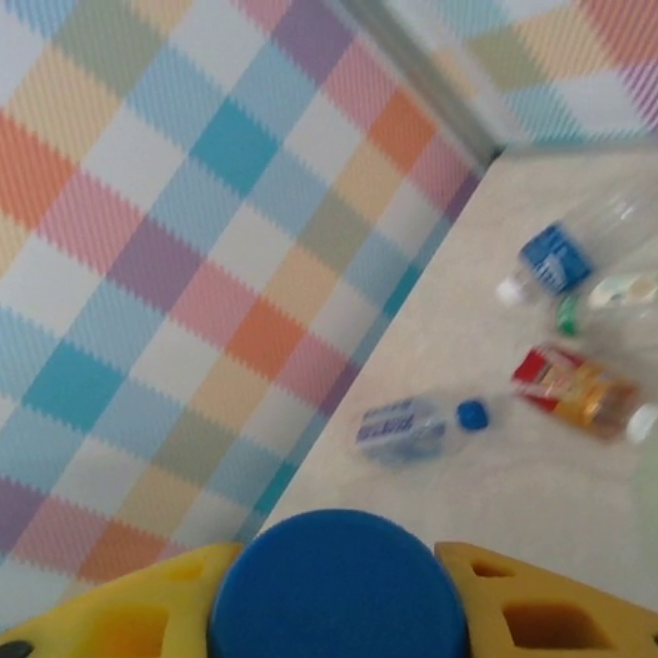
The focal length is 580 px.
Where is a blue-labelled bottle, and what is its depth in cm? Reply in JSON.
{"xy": [600, 230], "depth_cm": 58.1}
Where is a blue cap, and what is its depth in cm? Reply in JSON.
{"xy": [338, 615], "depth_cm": 6.9}
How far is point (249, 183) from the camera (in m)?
0.728
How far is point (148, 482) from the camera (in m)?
0.760
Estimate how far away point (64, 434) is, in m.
0.695
